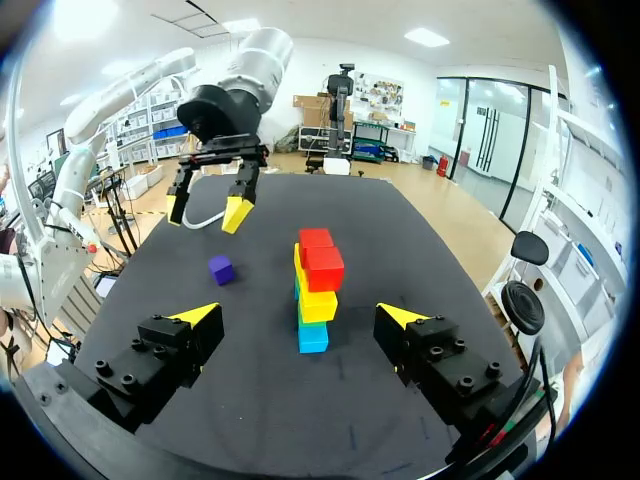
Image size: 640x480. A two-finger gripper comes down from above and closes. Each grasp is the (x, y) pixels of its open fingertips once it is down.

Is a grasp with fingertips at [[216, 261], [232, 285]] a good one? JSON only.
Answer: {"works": true}

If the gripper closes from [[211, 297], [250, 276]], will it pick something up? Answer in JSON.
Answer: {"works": false, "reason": "misses"}

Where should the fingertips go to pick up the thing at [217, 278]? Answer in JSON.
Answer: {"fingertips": [[206, 279], [236, 267]]}

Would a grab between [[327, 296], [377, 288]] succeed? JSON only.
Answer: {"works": false, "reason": "finger_hits_object"}

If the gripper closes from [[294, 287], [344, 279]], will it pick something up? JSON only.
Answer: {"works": true}

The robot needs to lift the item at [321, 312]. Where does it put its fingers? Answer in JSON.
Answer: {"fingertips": [[284, 273], [346, 266]]}

